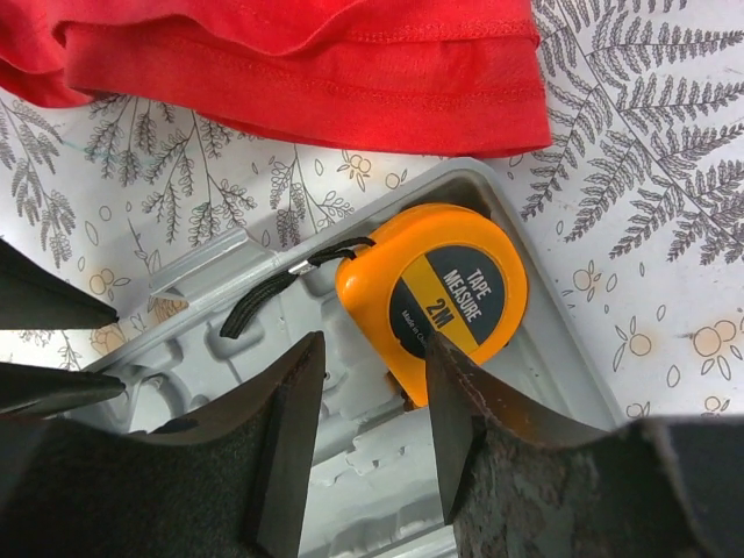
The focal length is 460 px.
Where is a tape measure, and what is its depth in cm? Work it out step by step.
Pixel: (440, 270)
Edges: (369, 340), (508, 239)
Span in pixels = √((508 - 369)² + (340 - 239)²) = 172 px
Physical span ≈ 5.7 cm
Depth = focal length · physical span / span in pixels = 460 · 5.7 / 172 = 15.2 cm
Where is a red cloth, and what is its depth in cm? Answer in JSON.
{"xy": [412, 76], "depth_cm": 16.7}
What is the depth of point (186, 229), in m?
0.195
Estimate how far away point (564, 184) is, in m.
0.172
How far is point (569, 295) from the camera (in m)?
0.176
